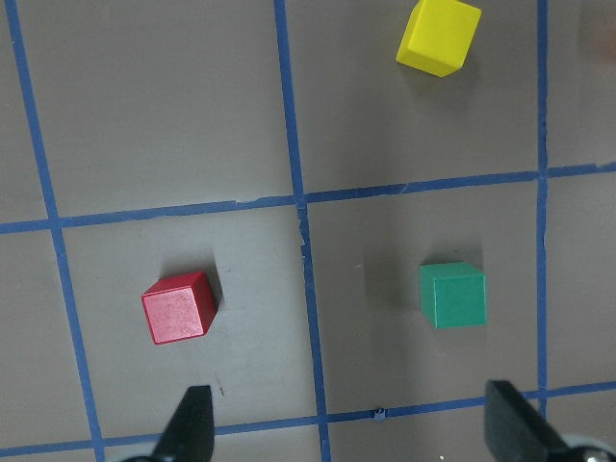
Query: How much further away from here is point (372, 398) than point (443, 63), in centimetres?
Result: 10.0 cm
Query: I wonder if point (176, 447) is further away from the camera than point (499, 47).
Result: no
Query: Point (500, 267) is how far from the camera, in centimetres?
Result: 45.8 cm
